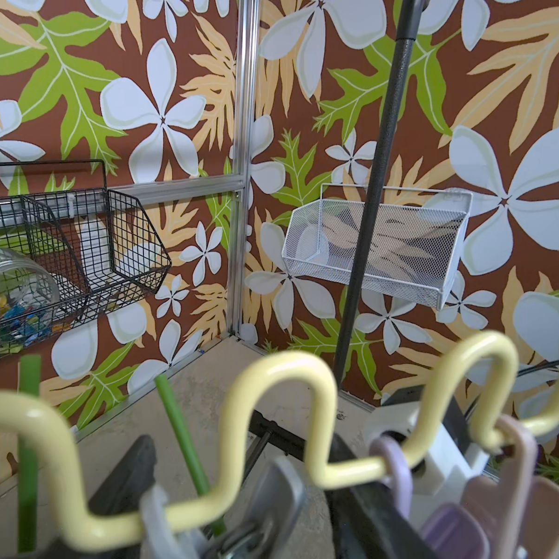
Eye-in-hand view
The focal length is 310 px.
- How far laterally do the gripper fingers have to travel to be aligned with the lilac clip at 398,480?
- 0.040 meters to the right.
